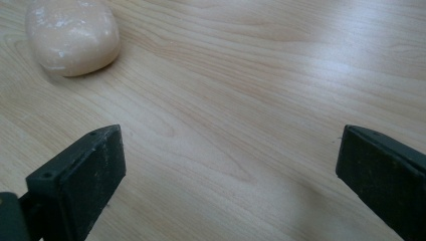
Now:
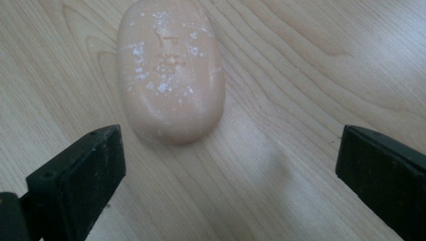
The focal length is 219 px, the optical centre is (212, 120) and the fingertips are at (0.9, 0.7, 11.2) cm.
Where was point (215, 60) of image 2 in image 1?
[104, 8]
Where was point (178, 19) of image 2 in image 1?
out of view
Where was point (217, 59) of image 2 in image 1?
[106, 8]
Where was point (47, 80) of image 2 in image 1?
out of view
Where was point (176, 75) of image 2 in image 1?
[70, 16]
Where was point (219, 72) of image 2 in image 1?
[110, 16]
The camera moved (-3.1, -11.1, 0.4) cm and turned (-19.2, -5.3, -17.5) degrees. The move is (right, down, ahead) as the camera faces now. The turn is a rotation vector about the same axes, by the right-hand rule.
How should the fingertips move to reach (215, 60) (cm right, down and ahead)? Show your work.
Same point in image 1: (104, 8)
Lens distortion: small
Corrected for the turn = (104, 8) rotated by (19.2, 5.3, 17.5) degrees = (160, -136)
Shift in y = -136 - 60 = -196 px
Pixels from centre = -136 - 120 = -256 px
Depth = (focal length × move down - pixels from centre × move ahead) / shift = (219 × (-11.1) - (-256) × 0.4) / (-196) = (-2430.9 - (-102.4)) / (-196) = -2328.5 / (-196) = 11.9 cm
Right of the camera = (x - centre x) × depth / focal length = (215 - 212) × 11.9 / 219 = 0.2 cm
Down from the camera = (y - centre y) × depth / focal length = (60 - 120) × 11.9 / 219 = -3.3 cm
From the fingertips = (right, down, depth) - fingertips = (0.2, -3.3, 11.9) - (0.9, 0.7, 11.2) = (-0.7, -4.0, 0.7) cm
Between the fingers? no
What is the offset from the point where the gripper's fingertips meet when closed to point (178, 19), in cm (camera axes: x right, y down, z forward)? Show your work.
Same point in image 1: out of view, so can't triangulate
Estimated depth ≈ 11.9 cm
Right of the camera = (x - centre x) × depth / focal length = (178 - 212) × 11.9 / 219 = -1.8 cm
Down from the camera = (y - centre y) × depth / focal length = (19 - 120) × 11.9 / 219 = -5.5 cm
From the fingertips = (right, down, depth) - fingertips = (-1.8, -5.5, 11.9) - (0.9, 0.7, 11.2) = (-2.7, -6.2, 0.7) cm
Between the fingers? no
